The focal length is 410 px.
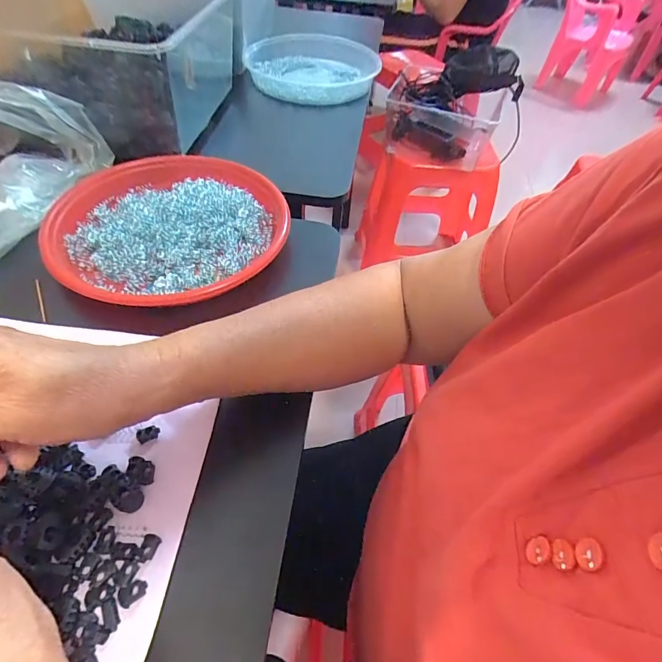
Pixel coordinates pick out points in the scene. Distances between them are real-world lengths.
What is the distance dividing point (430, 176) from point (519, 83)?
0.33 metres

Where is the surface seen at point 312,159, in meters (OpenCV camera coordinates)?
(-0.044, -0.397, 0.949)

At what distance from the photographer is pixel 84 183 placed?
48.3 centimetres

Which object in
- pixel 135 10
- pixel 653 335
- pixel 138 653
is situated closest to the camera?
pixel 653 335

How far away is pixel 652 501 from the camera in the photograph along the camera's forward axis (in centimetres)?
15.5

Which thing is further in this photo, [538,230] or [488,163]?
[488,163]

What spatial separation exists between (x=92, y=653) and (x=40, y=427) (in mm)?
130

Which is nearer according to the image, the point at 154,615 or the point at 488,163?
the point at 154,615

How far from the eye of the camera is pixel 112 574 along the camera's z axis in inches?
9.61

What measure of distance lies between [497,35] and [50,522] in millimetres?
2548

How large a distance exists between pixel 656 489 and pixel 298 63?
831 millimetres

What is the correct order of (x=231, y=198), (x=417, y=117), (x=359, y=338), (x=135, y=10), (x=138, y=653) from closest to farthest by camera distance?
(x=138, y=653), (x=359, y=338), (x=231, y=198), (x=135, y=10), (x=417, y=117)

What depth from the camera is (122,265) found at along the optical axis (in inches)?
15.56

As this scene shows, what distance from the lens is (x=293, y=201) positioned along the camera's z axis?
0.52 m

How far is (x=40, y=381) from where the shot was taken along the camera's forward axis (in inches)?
7.48

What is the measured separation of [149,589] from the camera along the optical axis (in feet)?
0.80

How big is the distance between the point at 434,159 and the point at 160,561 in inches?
45.97

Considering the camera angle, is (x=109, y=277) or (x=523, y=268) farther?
(x=109, y=277)

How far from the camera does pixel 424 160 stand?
115.0cm

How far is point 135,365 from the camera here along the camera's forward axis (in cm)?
22.2

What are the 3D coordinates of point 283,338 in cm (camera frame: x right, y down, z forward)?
(-3.2, 0.5, 27.8)

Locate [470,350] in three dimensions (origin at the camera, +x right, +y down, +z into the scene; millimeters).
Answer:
(101, 14, 296)

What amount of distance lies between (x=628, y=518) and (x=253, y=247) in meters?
0.38
